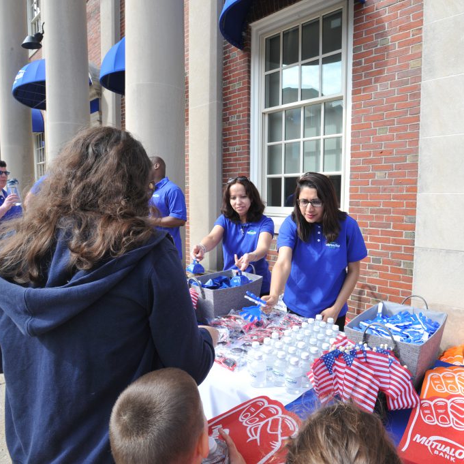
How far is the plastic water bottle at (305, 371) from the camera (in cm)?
168.3
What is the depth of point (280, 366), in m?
1.681
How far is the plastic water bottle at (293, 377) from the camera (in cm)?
165.3
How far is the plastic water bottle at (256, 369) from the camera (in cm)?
168.0
